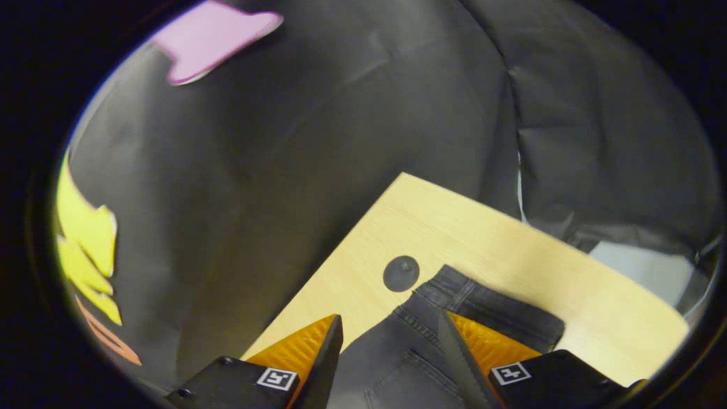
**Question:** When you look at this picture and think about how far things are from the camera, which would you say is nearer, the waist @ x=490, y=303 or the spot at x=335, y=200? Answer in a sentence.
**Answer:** Of the waist @ x=490, y=303 and the spot at x=335, y=200, the shallower in depth is the waist @ x=490, y=303.

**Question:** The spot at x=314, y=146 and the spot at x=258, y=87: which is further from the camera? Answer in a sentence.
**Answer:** Out of the spot at x=314, y=146 and the spot at x=258, y=87, the one further from the camera is the spot at x=314, y=146.

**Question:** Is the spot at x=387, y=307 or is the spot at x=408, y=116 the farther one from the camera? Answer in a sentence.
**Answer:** Comparing the spot at x=408, y=116 and the spot at x=387, y=307, the more distant object is the spot at x=408, y=116.

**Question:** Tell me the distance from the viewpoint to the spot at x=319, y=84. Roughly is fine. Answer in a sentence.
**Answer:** The depth of the spot at x=319, y=84 is 0.29 meters.

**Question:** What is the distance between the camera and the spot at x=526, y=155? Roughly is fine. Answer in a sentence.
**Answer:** The spot at x=526, y=155 is at a depth of 0.58 meters.

